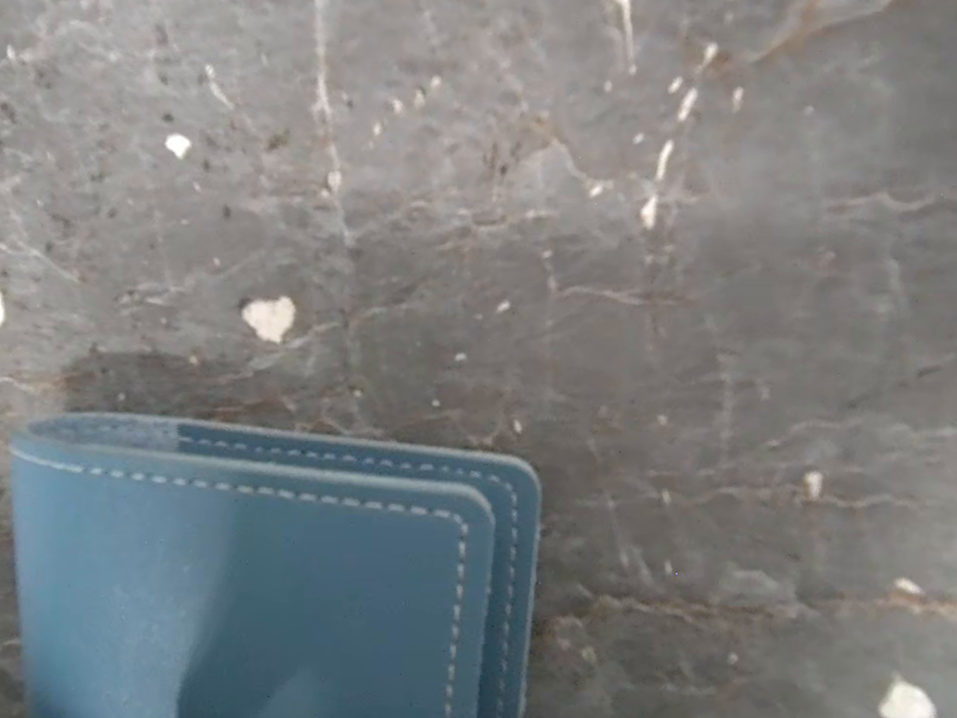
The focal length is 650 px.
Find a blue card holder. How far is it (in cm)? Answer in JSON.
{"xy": [275, 590], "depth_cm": 8.7}
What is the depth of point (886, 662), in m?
0.098
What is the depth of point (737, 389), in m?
0.093
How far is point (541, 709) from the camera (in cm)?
10.8
